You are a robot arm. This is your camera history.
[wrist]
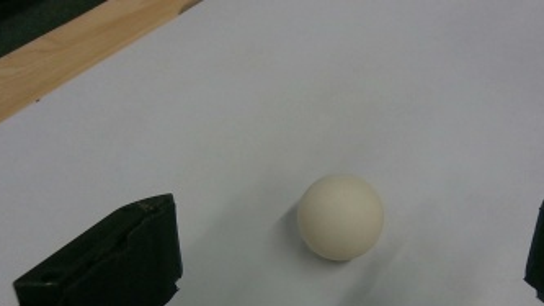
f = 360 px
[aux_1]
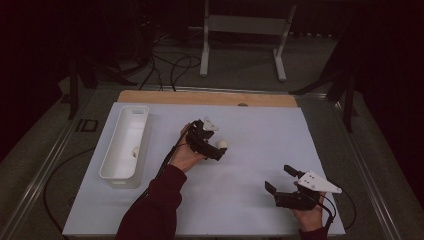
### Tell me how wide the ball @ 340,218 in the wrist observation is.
That'd be about 1.6 inches.

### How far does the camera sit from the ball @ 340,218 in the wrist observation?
Close to 5.9 inches.

